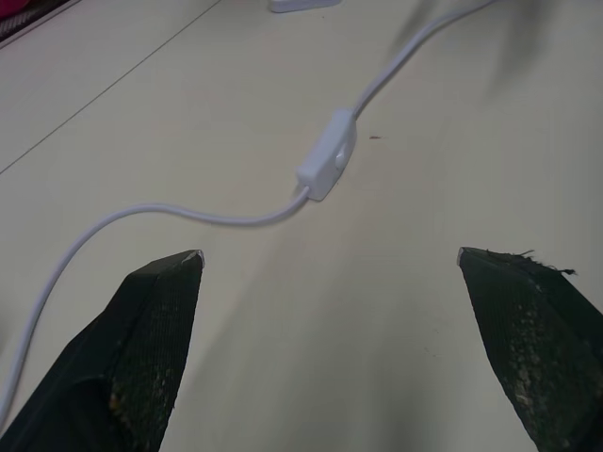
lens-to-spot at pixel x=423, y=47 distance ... 29 cm
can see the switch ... yes
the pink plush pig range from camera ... pink plush pig not visible
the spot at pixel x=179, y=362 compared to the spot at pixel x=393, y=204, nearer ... the spot at pixel x=179, y=362
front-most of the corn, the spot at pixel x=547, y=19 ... not in this picture
